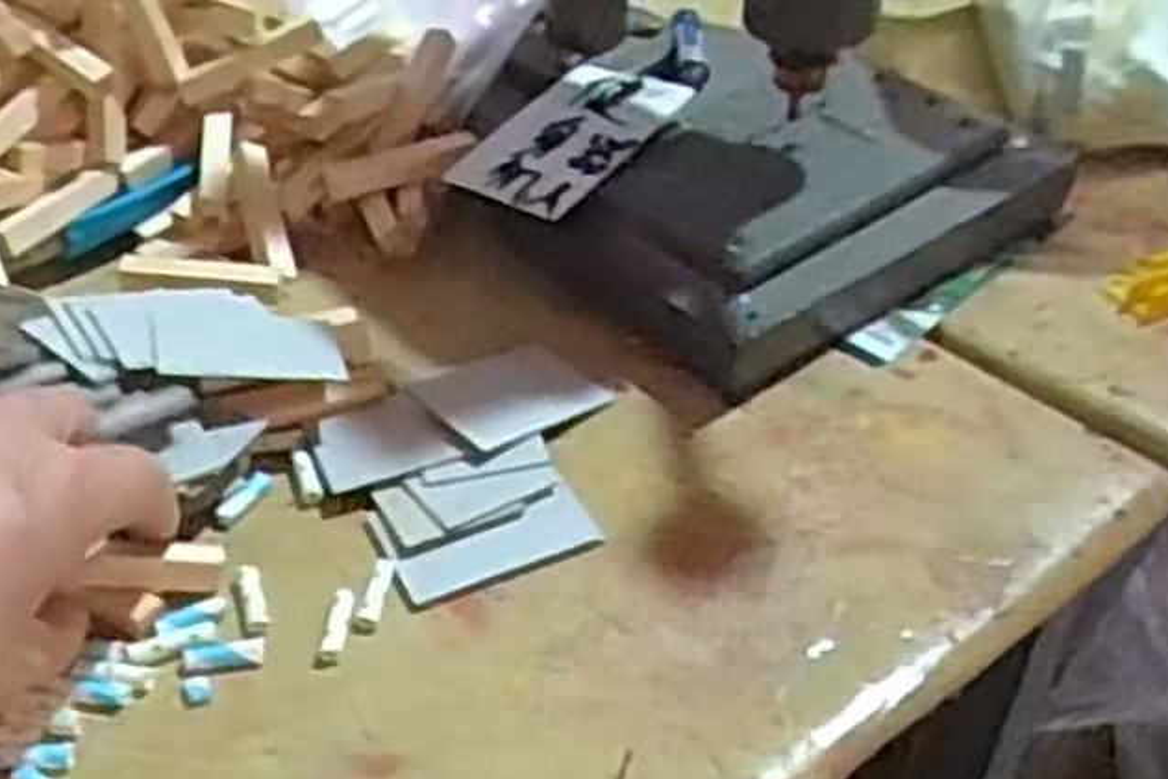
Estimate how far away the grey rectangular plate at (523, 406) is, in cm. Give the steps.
Edge pixels: (407, 387), (615, 397)
Real size ≈ 6.9 cm
Apparent size = √((615 - 407)² + (397 - 387)²) = 208 px
Focal length ≈ 1420 px
Depth = focal length × real size / apparent size = 1420 × 6.9 / 208 = 47.1 cm
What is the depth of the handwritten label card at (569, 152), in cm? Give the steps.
Edge pixels: (445, 182), (694, 90)
Real size ≈ 9.9 cm
Apparent size = √((694 - 445)² + (182 - 90)²) = 265 px
Depth = focal length × real size / apparent size = 1420 × 9.9 / 265 = 53.0 cm
